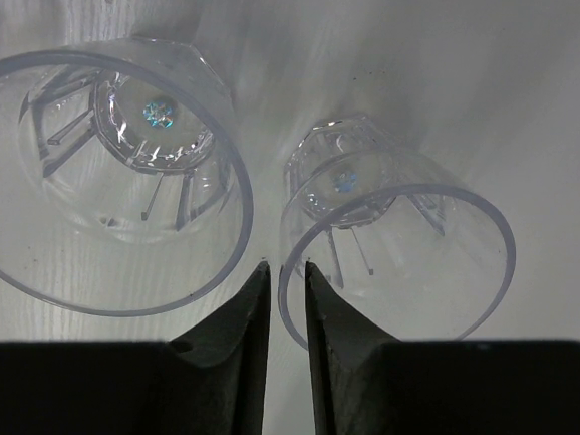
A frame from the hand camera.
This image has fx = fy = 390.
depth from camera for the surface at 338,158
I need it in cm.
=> 20.1 centimeters
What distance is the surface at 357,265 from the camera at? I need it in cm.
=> 24.1 centimeters
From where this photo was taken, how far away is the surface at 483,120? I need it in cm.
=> 20.0 centimeters
